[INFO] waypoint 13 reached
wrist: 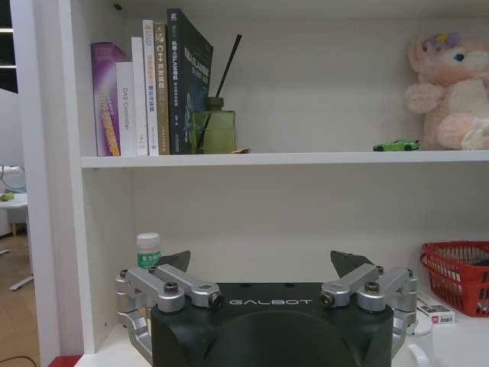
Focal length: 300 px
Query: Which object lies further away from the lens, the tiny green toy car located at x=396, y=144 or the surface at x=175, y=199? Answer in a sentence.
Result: Of the tiny green toy car located at x=396, y=144 and the surface at x=175, y=199, the more remote from the camera is the surface at x=175, y=199.
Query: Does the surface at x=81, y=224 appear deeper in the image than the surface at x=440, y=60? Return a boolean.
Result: false
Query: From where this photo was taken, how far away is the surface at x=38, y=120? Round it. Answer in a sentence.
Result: In camera coordinates, the surface at x=38, y=120 has a depth of 28 inches.
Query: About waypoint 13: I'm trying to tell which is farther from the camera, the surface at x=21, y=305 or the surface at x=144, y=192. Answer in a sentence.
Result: Comparing the surface at x=144, y=192 and the surface at x=21, y=305, the more distant object is the surface at x=21, y=305.
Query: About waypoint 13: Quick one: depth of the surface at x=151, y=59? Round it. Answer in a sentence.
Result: By my estimate, the surface at x=151, y=59 is 21 inches from the camera.
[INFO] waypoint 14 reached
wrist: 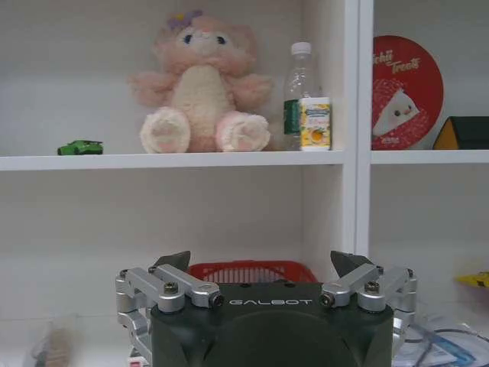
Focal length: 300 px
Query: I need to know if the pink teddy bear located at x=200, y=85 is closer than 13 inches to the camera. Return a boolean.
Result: false
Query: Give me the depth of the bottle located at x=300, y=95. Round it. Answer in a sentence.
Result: The photo places the bottle located at x=300, y=95 at a depth of 19 inches.
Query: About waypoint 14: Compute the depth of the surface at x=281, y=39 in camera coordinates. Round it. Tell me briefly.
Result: The depth of the surface at x=281, y=39 is 24 inches.
